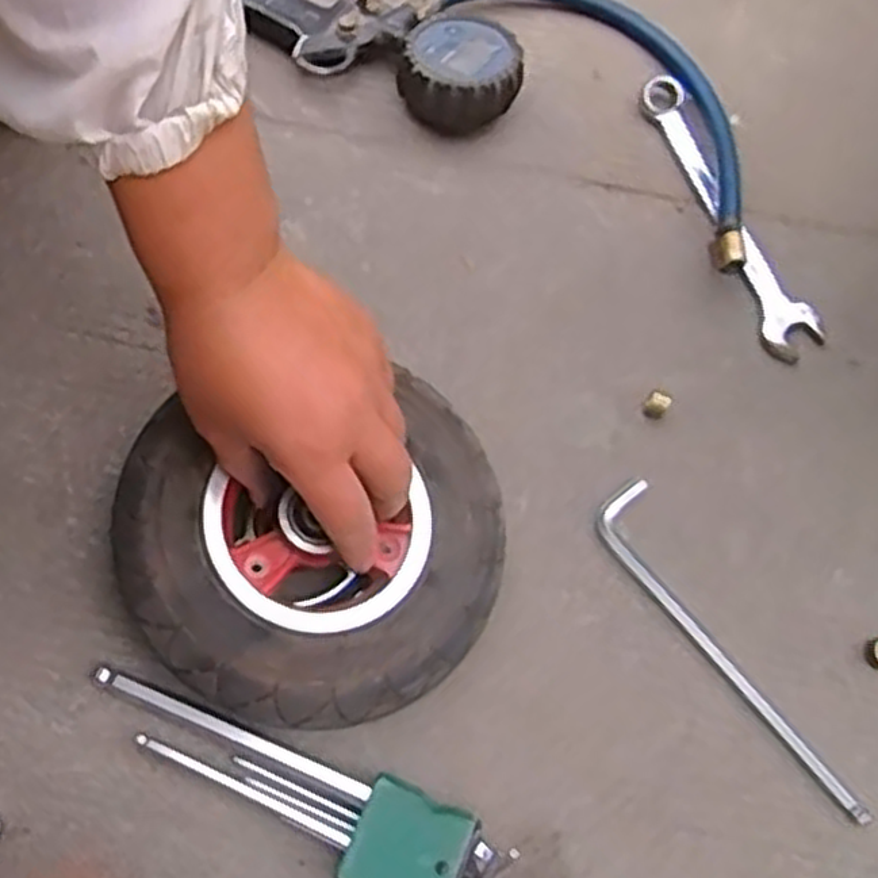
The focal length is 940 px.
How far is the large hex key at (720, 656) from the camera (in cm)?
46.4
